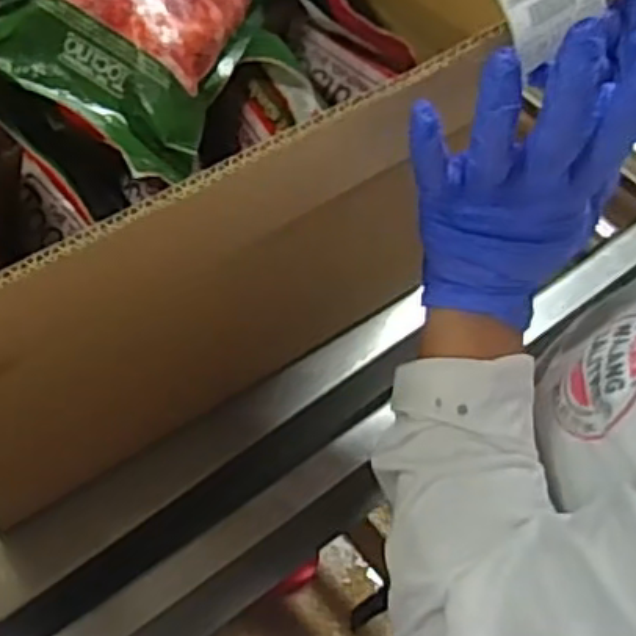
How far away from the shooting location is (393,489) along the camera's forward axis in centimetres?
51.0

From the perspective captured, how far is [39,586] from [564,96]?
1.544 feet

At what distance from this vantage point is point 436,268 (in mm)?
489

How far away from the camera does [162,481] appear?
68.9cm

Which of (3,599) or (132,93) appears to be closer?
(132,93)

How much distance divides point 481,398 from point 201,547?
0.246m

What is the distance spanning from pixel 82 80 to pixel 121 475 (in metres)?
0.294

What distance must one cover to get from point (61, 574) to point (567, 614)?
37.1 cm

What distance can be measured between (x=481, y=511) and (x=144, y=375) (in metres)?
0.290

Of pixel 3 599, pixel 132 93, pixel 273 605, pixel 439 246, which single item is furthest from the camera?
pixel 273 605

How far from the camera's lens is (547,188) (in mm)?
431

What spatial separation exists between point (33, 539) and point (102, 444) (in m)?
0.083

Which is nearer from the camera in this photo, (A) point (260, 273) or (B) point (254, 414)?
(A) point (260, 273)

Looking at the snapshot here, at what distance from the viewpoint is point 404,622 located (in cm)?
46.8

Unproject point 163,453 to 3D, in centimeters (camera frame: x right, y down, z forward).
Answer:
(-11.9, 10.4, 69.1)

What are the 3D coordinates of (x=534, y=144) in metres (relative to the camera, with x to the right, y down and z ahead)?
(0.093, -0.076, 0.415)

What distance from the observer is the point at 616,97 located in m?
0.401

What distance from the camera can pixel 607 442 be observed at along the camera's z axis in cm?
47.4

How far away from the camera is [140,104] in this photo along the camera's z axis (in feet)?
1.772

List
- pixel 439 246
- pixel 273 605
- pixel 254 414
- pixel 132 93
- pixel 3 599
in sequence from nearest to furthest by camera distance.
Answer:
pixel 439 246, pixel 132 93, pixel 3 599, pixel 254 414, pixel 273 605

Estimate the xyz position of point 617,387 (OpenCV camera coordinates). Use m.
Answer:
(0.147, 0.035, 0.477)

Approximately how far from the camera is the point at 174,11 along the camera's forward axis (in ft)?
1.786

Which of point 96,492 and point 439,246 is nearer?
point 439,246
